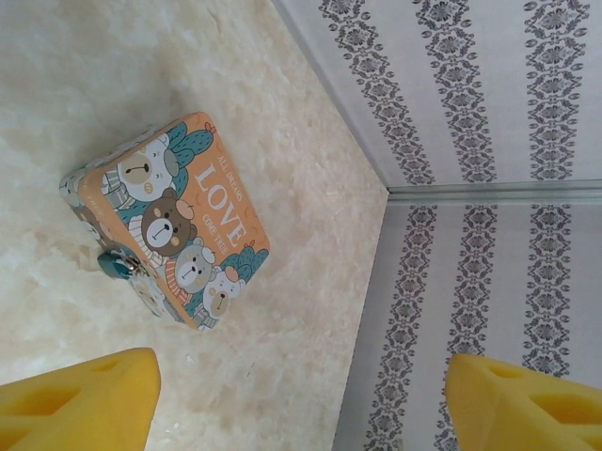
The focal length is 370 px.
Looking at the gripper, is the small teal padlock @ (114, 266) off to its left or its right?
Left.
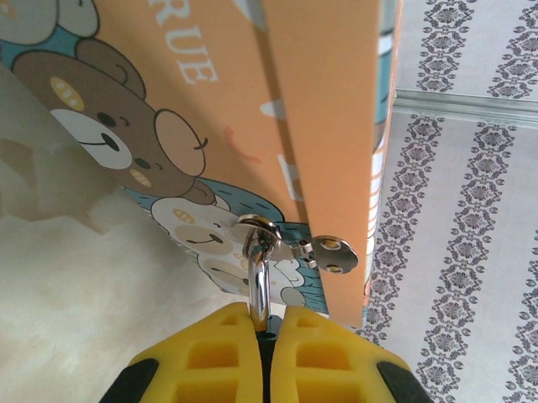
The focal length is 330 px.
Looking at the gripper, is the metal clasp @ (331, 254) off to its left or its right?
Right.
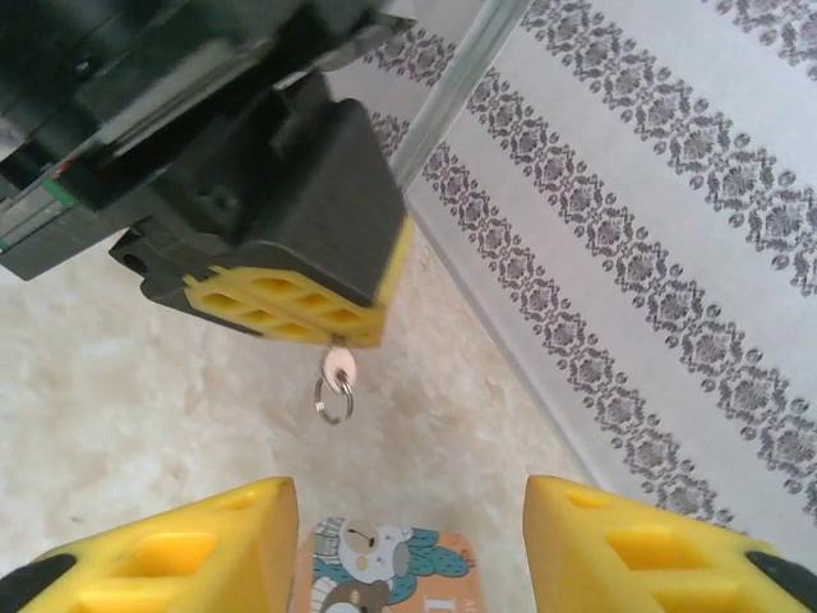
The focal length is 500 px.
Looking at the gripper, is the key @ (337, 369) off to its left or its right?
Left.
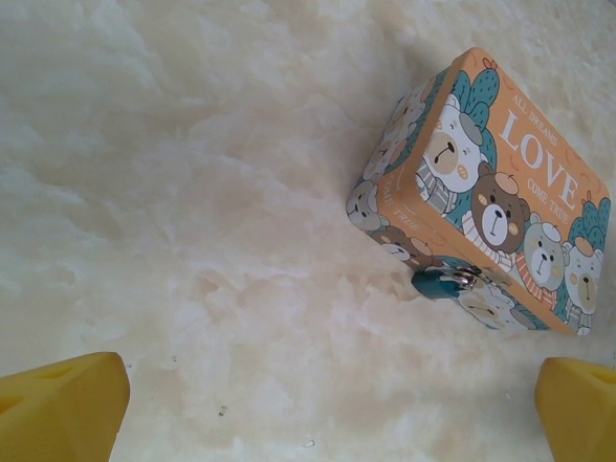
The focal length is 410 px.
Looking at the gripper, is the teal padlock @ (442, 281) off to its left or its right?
Right.
